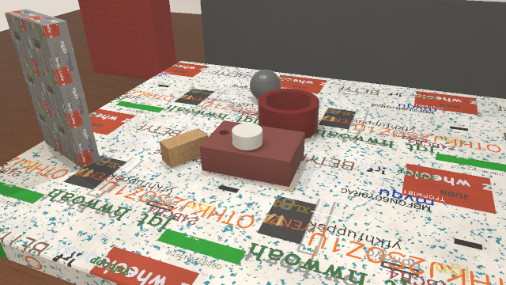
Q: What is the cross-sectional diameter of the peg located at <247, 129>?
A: 4.1 cm
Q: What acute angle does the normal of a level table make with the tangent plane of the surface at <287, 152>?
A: 90°
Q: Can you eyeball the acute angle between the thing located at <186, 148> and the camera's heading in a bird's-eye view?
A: 54°
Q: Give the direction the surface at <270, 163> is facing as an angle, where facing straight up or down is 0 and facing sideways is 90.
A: 90°
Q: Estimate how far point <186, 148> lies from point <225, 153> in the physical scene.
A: 7.0 cm
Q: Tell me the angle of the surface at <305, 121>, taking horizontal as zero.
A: 90°
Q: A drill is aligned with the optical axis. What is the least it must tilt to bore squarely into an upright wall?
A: 30°
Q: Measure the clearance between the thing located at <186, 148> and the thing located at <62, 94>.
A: 9.2 cm
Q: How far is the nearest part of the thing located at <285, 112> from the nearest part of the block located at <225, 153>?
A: 3.3 cm
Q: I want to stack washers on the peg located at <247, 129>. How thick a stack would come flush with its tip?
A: 2.0 cm
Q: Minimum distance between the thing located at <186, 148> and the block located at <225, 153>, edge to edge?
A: 0.9 cm
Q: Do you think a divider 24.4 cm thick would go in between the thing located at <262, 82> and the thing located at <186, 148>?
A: no
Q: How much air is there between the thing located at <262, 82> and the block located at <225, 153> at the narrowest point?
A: 14.7 cm
